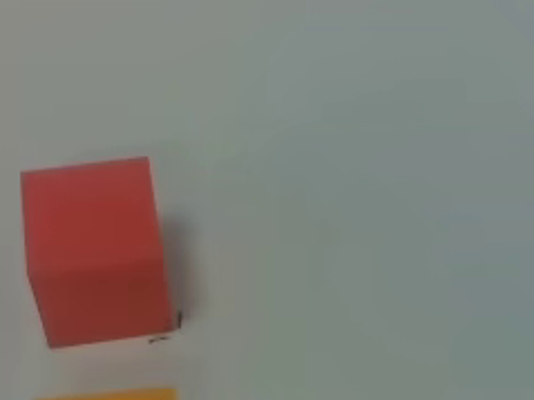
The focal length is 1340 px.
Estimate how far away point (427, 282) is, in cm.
43.8
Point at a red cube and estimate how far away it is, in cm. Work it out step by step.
Location: (90, 217)
Edges: (83, 166), (107, 341)
Span in pixels = √((107 − 83)² + (341 − 166)²) = 177 px
Actual span ≈ 5.5 cm
Distance from the camera = focal length × actual span / span in pixels = 1340 × 5.5 / 177 = 41.6 cm
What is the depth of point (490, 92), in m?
0.486
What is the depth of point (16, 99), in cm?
48.9
